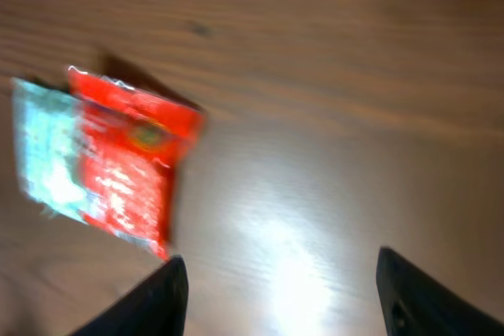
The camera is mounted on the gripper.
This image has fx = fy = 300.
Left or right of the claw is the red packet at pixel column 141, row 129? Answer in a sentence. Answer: Relative to the gripper, the red packet at pixel column 141, row 129 is on the left.
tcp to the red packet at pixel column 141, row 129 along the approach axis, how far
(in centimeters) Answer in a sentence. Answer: Along the tool axis, the red packet at pixel column 141, row 129 sits beyond the tool tip by 18.0 cm.
